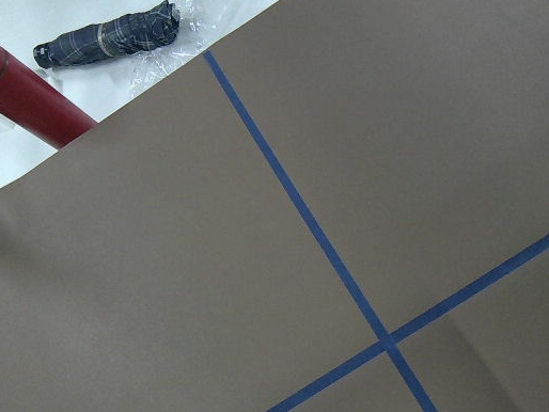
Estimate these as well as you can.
further back: pixel column 53, row 29 or the red tube at column 19, row 90: pixel column 53, row 29
Euclidean distance pixel column 169, row 157 to the red tube at column 19, row 90 (centimetres): 18.8
pixel column 495, row 407 z distance from camera (centimetres): 38.4
